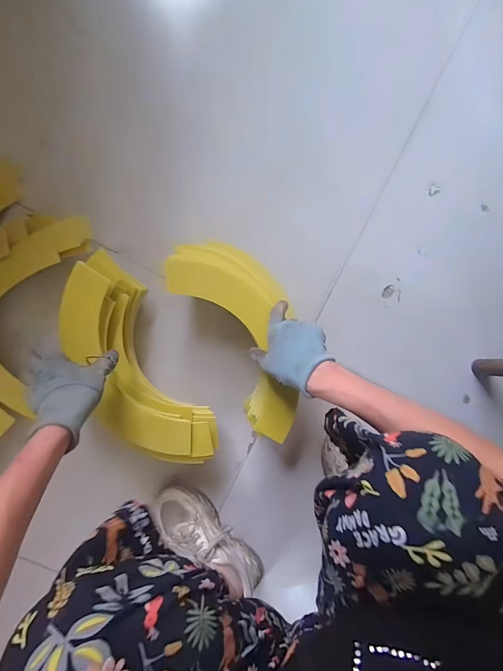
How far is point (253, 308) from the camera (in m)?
0.508
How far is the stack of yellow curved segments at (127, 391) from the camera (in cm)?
52.3
